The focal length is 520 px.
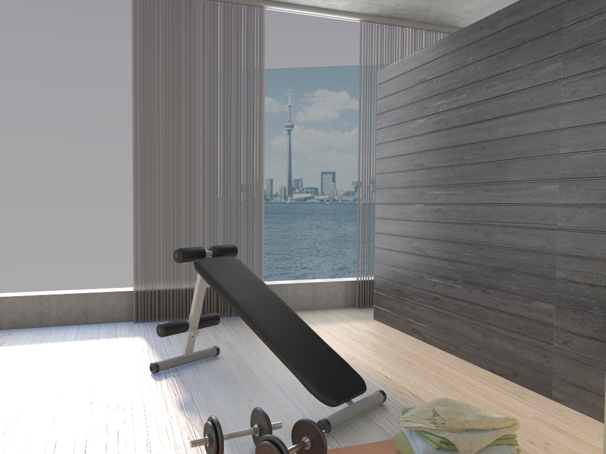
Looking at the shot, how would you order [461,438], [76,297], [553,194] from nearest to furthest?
[461,438]
[553,194]
[76,297]

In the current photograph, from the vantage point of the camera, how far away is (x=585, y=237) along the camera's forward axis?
2513mm

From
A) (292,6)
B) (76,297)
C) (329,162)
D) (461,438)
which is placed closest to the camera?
(461,438)

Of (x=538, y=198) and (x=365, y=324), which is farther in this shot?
(x=365, y=324)

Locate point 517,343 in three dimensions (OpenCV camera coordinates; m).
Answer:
(1.20, 0.65, 2.94)

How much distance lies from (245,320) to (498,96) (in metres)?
1.95

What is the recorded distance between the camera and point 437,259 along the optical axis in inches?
145

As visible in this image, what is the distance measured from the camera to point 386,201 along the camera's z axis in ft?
14.2

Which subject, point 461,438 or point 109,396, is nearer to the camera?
point 461,438

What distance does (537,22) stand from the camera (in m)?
2.79

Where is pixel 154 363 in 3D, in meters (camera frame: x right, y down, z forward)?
(-0.87, 0.80, 3.06)

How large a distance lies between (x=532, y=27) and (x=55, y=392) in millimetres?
3197

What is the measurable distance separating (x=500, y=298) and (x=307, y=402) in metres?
1.30

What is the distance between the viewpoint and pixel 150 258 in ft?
14.4

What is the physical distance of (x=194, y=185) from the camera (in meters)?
4.46

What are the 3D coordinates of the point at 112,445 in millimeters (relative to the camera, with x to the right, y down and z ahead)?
(-786, 903, 2168)

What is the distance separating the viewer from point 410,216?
400 cm

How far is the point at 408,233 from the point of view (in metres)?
4.03

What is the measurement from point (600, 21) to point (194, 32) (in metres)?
3.10

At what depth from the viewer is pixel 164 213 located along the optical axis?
4.38m

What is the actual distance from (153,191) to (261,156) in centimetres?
97

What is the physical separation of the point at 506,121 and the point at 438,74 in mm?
810

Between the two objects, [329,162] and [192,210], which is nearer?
[192,210]
